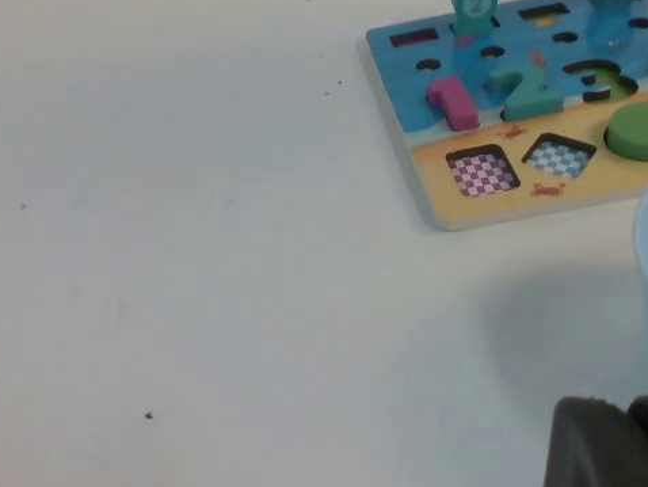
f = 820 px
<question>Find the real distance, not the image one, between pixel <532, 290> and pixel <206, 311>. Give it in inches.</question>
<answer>5.4 in</answer>
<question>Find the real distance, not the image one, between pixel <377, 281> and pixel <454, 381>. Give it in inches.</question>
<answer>2.6 in</answer>
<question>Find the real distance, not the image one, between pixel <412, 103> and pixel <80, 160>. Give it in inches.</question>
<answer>7.3 in</answer>
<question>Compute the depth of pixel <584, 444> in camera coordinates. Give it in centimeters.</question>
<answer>10.1 cm</answer>
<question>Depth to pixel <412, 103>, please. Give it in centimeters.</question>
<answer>44.9 cm</answer>
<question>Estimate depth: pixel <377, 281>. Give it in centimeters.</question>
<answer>35.7 cm</answer>
